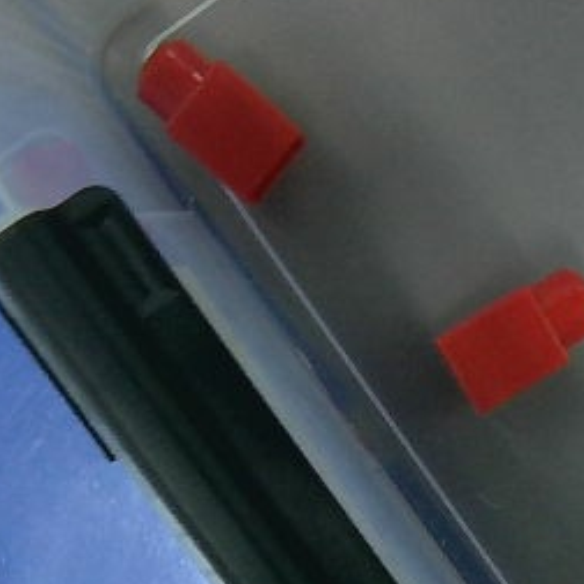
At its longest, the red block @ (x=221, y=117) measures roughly six centimetres.
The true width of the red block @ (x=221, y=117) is three centimetres.
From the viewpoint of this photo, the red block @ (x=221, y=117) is thirty-seven centimetres away.
